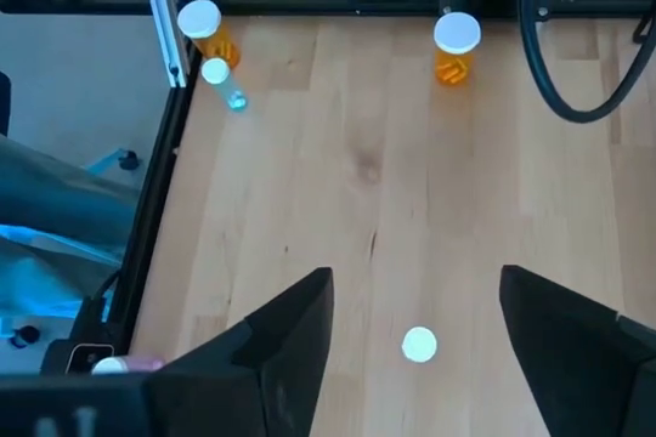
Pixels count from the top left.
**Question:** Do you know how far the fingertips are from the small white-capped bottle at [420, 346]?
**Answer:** roughly 8.4 inches

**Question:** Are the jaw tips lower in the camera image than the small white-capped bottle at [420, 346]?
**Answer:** no

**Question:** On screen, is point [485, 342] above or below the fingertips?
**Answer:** below

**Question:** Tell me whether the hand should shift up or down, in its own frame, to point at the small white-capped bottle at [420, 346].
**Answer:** down

